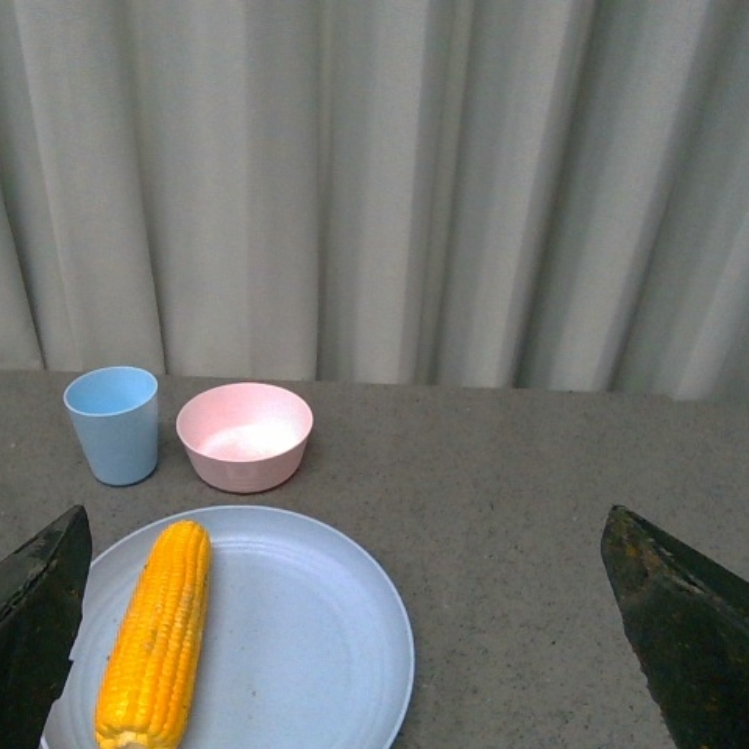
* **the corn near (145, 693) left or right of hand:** left
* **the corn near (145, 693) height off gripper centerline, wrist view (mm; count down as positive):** +231
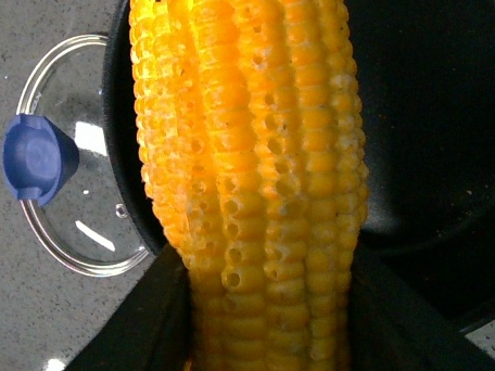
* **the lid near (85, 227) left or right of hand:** left
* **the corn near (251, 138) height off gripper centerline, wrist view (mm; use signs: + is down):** -31
